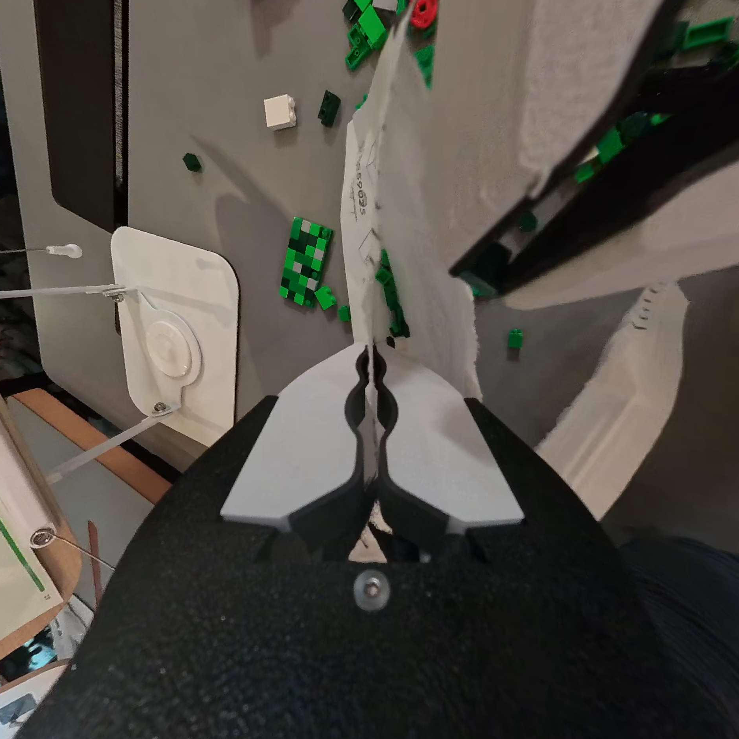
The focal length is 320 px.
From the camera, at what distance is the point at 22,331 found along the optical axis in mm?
1789

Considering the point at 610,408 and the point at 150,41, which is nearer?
the point at 610,408

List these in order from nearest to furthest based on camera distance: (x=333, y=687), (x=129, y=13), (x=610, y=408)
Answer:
(x=333, y=687) < (x=610, y=408) < (x=129, y=13)

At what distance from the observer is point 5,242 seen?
1.582m

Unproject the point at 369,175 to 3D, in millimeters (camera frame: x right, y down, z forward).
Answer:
(0, -66, 108)

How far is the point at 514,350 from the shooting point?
0.223m

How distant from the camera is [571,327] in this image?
206 mm

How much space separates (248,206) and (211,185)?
0.135 feet

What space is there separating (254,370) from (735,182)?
1.080 feet

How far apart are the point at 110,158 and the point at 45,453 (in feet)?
1.384

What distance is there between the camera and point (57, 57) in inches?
11.26

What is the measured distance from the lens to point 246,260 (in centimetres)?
28.3

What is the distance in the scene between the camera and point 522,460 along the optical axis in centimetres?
7.6

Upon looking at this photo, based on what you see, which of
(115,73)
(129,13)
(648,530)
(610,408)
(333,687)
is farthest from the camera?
(115,73)

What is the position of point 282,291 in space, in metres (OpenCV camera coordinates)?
(-0.074, -0.067, 0.272)

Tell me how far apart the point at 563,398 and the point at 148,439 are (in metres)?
0.491

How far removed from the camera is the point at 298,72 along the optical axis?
218 mm

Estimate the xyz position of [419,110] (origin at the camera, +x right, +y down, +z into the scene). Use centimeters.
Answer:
(1.2, -6.5, 7.9)

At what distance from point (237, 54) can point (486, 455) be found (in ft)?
1.034

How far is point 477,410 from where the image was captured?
0.091 meters

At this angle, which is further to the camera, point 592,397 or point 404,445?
point 592,397

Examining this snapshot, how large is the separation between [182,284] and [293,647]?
34.6 cm

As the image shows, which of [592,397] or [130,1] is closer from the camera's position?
[592,397]
